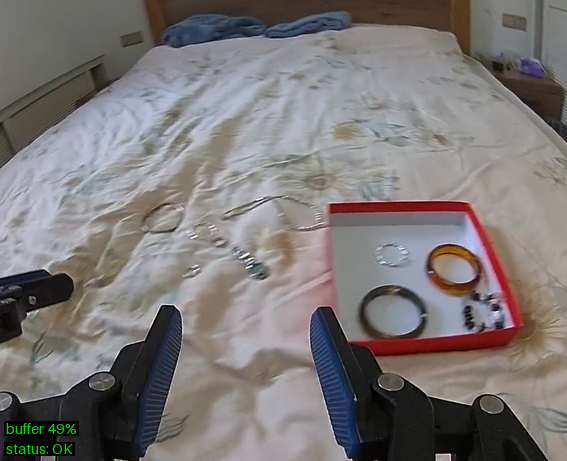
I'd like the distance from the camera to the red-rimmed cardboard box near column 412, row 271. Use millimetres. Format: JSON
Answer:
{"answer_mm": 415}
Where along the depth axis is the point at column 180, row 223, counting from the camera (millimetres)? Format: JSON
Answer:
{"answer_mm": 542}
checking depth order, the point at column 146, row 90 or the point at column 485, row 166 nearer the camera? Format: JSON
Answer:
{"answer": "point at column 485, row 166"}
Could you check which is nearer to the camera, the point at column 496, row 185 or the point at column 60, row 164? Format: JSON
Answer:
{"answer": "point at column 496, row 185"}
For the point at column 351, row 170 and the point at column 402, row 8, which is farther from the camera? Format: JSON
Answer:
{"answer": "point at column 402, row 8"}
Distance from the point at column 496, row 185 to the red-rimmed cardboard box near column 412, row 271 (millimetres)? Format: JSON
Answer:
{"answer_mm": 249}
